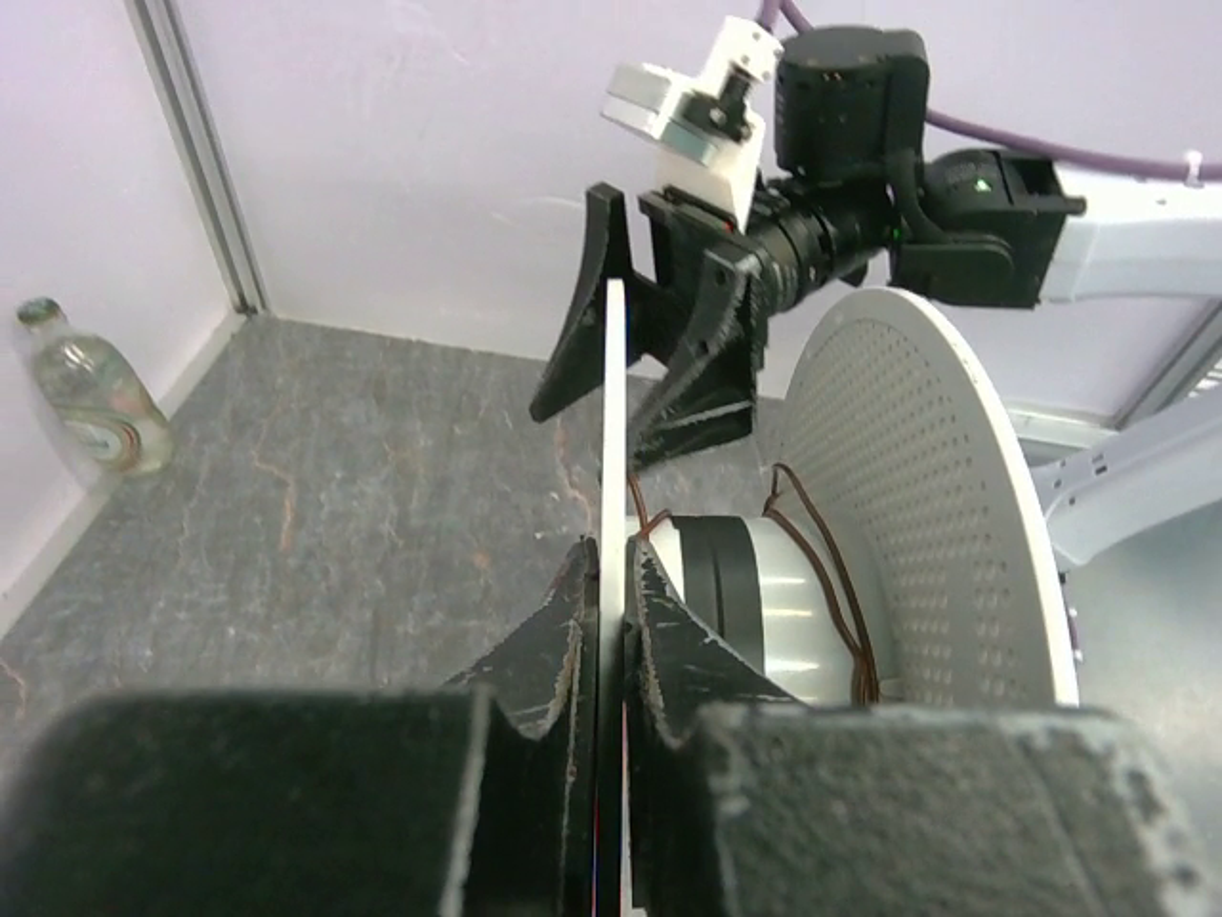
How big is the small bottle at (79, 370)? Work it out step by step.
Actual size ≈ 16.9 cm
Endpoints: (28, 302), (154, 470)
Size in the image = √((154 - 28)² + (470 - 302)²) = 210 px
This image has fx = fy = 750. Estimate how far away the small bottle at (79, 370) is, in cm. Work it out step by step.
Distance from the camera = focal length · actual size / size in the image = 750 · 16.9 / 210 = 60.4 cm
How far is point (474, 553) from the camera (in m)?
0.653
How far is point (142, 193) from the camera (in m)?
0.684
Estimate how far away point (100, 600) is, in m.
0.589
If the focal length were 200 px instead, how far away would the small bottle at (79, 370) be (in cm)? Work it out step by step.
Distance from the camera = focal length · actual size / size in the image = 200 · 16.9 / 210 = 16.1 cm
